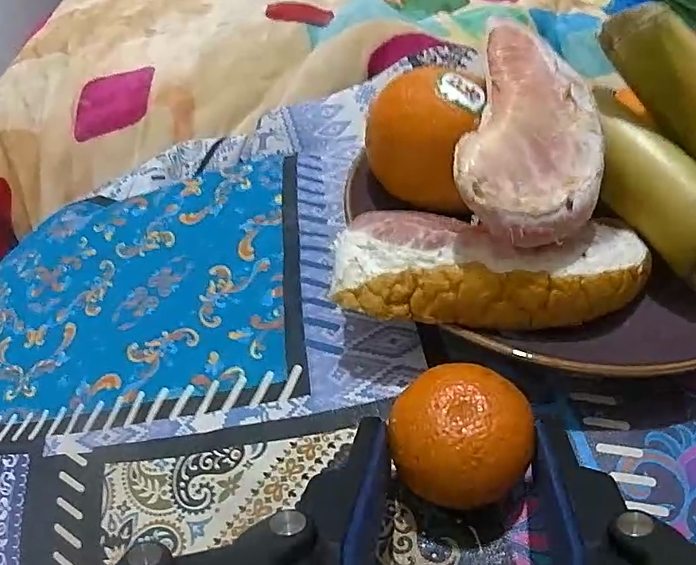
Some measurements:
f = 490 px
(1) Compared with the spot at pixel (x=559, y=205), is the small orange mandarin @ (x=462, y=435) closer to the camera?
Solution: Yes
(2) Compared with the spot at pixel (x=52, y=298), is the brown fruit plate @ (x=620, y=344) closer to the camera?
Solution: Yes
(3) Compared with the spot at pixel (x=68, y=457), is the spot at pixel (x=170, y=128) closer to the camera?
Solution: No
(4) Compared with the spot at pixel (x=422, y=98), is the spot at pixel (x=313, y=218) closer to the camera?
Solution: No
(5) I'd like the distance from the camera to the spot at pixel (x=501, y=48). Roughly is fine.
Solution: Approx. 0.16 metres
